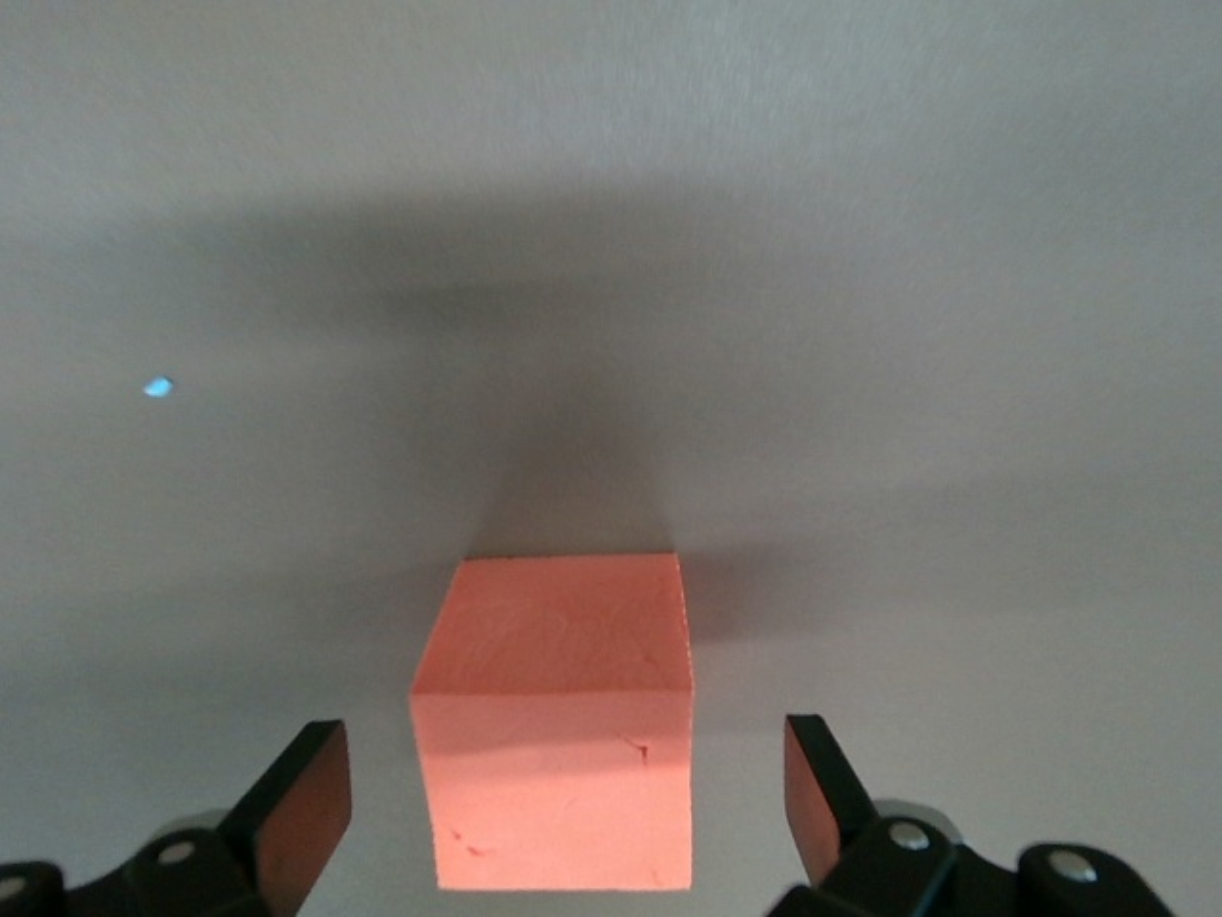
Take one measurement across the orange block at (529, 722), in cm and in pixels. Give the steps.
Actual size ≈ 6.2 cm
Opposite edges: (413, 722), (692, 722)
Apparent size = 692 - 413 = 279 px
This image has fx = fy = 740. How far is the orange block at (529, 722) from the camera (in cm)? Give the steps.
Depth = focal length * actual size / apparent size = 740 * 6.2 / 279 = 16.4 cm
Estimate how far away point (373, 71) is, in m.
0.170
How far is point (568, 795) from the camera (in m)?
0.171
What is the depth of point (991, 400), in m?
0.196
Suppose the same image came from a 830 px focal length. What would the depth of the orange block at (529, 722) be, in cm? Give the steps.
Depth = focal length * actual size / apparent size = 830 * 6.2 / 279 = 18.4 cm
